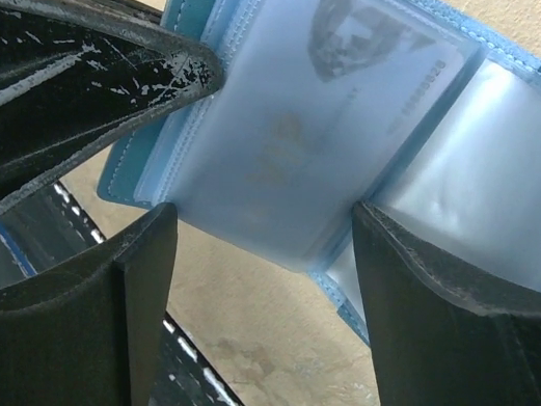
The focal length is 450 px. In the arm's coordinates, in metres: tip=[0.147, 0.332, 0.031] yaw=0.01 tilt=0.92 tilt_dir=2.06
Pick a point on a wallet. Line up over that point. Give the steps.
Wallet: pixel (384, 105)
Going straight down, the gripper lands at: (264, 210)
Gap right in the image ≈ 0.040 m
Gap up in the image ≈ 0.035 m
Image right, in the arm's axes = (cos(yaw), sin(yaw)) = (cos(0.01), sin(0.01)) = (1.000, 0.010)
Image up, in the arm's axes = (-sin(yaw), cos(yaw)) = (-0.010, 1.000)
Move = gap right × image right + gap up × image up = 0.040 × (1.000, 0.010) + 0.035 × (-0.010, 1.000) = (0.040, 0.035) m
Target = tip + move = (0.147, 0.332) + (0.040, 0.035) = (0.187, 0.367) m
Length of the move = √(0.040² + 0.035²) = 0.053 m
Lined up already (within 0.02 m)? 0.053 ≥ 0.02, so no
